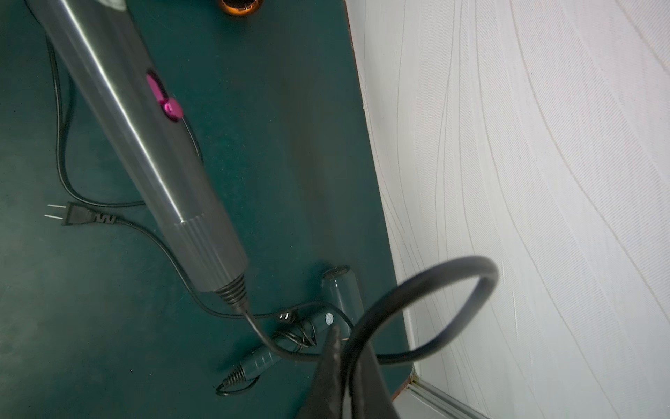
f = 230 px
1. Find the depth of pixel (444, 214). Give it in cm.
52.3 cm
2. Let me check the distance from pixel (289, 227) to pixel (79, 136). Give it in cm.
30.9 cm
3. What's the camera's distance to pixel (542, 101) in cm?
37.1 cm
4. What's farther from the viewpoint: pixel (389, 23) or pixel (597, 347)?
pixel (389, 23)
